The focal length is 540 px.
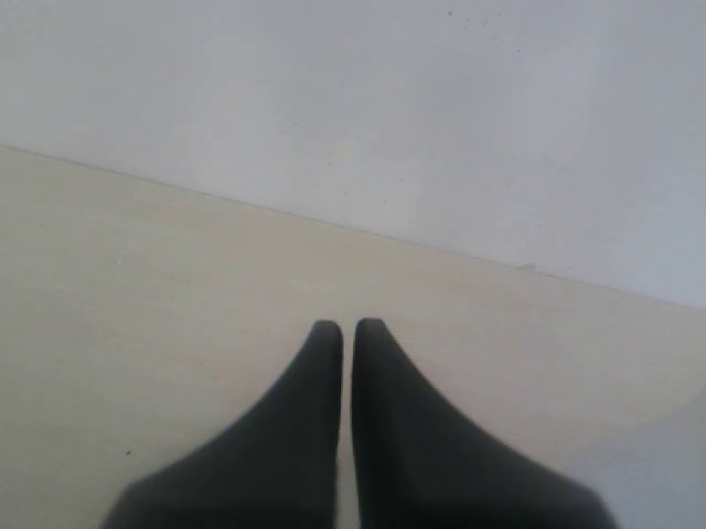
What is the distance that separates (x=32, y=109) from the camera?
629mm

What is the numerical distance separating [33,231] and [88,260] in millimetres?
68

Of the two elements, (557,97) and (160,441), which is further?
(557,97)

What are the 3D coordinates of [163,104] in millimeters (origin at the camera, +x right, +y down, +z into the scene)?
(-215, -156, 627)

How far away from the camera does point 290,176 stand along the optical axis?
0.68 metres

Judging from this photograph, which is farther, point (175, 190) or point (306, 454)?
point (175, 190)

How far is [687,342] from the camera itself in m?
0.69

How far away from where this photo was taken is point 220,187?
0.68 meters

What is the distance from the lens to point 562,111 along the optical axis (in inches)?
25.18

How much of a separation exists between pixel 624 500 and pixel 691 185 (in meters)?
0.44

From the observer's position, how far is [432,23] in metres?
0.59

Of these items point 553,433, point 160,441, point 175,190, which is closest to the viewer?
point 160,441

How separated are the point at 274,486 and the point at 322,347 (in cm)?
4.5

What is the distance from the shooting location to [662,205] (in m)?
0.70

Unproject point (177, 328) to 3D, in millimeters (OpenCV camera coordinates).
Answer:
(-144, 74, 452)

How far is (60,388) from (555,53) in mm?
572

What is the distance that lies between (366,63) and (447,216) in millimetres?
223

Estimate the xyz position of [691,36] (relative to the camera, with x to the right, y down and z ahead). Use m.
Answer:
(0.371, -0.222, 0.598)

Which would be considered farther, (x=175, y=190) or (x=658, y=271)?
(x=658, y=271)

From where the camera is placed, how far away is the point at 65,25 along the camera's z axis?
1.912ft

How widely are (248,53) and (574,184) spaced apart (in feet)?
1.39

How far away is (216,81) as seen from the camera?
2.015 feet

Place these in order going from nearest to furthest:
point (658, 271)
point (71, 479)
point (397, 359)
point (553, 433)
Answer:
point (397, 359), point (71, 479), point (553, 433), point (658, 271)
